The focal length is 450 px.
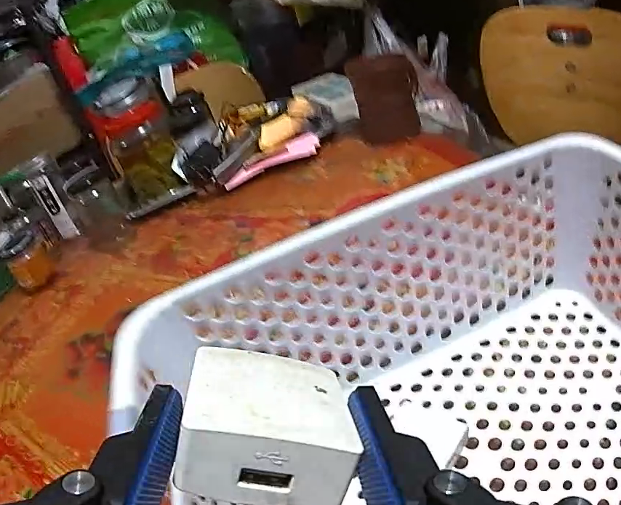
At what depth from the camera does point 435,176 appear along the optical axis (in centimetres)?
51.2

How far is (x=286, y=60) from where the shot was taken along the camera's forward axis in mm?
1130

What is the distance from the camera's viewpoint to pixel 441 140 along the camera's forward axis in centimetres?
58.3

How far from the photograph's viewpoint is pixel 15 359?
44.2cm

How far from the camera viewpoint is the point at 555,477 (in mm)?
201

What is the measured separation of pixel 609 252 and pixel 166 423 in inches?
11.67

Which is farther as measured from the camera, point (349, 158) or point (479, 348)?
point (349, 158)

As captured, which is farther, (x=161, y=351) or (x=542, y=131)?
(x=542, y=131)

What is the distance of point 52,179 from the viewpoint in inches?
23.09

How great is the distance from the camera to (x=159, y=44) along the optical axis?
961 mm

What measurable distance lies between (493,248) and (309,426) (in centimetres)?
21.2

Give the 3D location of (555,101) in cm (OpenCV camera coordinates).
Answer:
(54.9, -33.7, 84.3)

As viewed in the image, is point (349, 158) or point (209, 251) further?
point (349, 158)

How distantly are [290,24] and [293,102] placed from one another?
563 millimetres

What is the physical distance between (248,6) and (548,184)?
42.30 inches

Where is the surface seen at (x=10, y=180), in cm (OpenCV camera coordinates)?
(-48.6, -12.7, 60.5)

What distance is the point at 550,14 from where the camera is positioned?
0.77 meters
